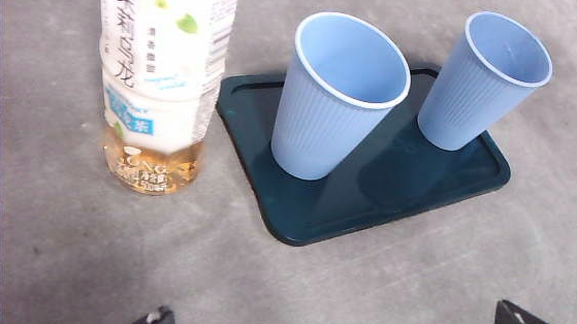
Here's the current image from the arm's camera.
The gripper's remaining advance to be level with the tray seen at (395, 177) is 30 cm.
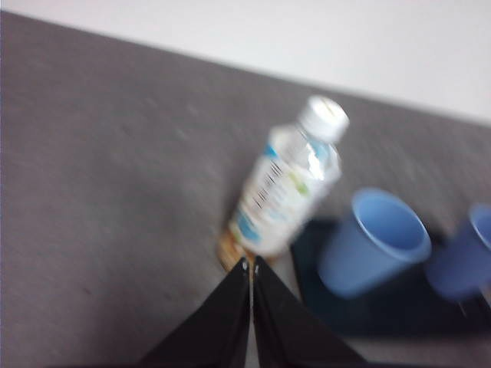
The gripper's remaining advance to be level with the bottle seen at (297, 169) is 15 cm.
